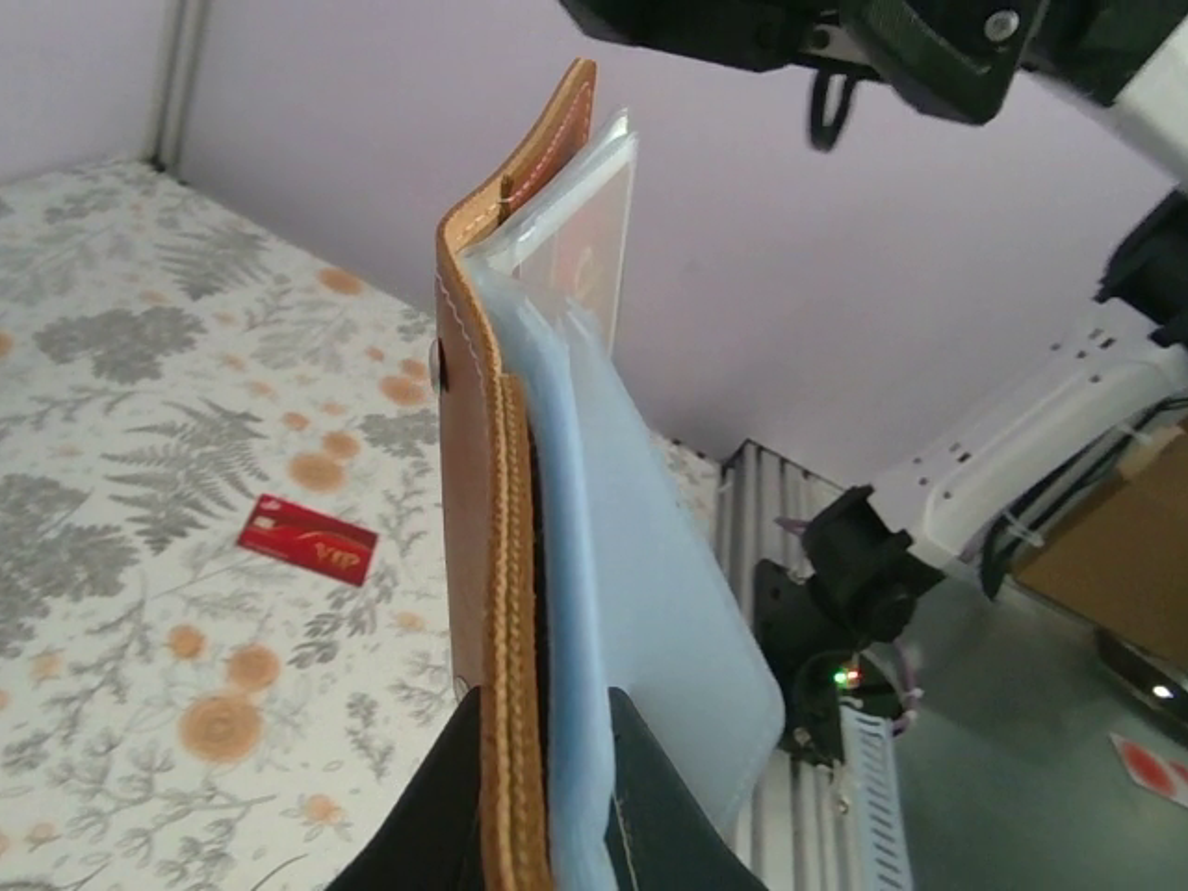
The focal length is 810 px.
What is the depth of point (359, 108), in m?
0.820
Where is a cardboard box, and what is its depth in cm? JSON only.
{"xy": [1177, 557], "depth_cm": 84.4}
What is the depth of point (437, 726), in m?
0.468
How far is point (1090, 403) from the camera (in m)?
0.466
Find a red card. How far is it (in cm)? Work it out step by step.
Pixel: (309, 539)
Endpoints: (249, 518), (370, 561)
Span in the image = sqrt((370 - 249)**2 + (561 - 518)**2) = 128 px
Physical span ~ 8.4 cm
Depth = focal length * physical span / span in the image = 810 * 8.4 / 128 = 53.2 cm
